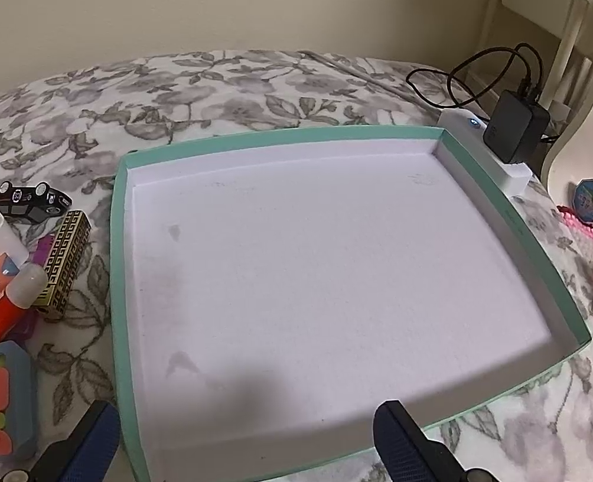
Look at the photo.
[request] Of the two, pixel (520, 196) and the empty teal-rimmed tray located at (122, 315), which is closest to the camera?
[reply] the empty teal-rimmed tray located at (122, 315)
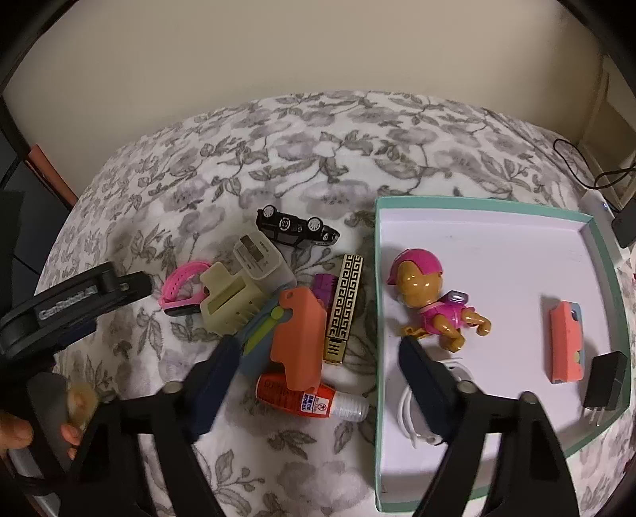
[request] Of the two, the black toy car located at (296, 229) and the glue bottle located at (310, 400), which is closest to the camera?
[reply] the glue bottle
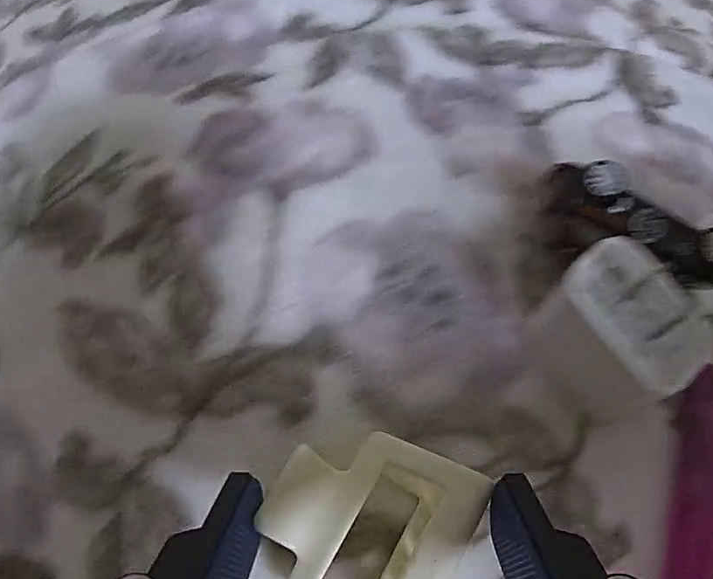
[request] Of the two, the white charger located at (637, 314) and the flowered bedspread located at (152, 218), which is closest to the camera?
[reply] the white charger
